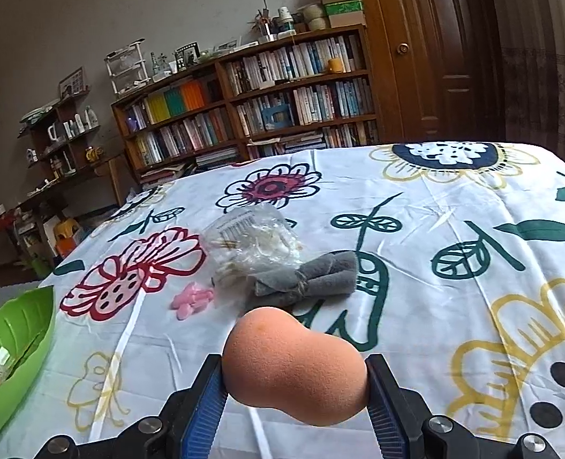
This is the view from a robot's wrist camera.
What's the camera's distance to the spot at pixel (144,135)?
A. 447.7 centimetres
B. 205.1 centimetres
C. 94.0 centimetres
B
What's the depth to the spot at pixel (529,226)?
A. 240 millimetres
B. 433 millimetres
A
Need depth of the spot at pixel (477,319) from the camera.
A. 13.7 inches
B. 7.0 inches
B
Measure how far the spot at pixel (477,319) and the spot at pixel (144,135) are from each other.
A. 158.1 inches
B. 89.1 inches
B
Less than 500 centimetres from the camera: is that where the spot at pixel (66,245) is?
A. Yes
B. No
A
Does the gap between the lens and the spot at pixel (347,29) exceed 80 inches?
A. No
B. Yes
A
